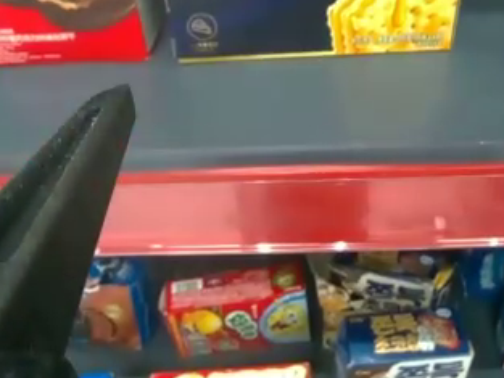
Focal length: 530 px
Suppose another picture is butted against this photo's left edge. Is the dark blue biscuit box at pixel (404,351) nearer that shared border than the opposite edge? no
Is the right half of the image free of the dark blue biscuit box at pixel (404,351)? no
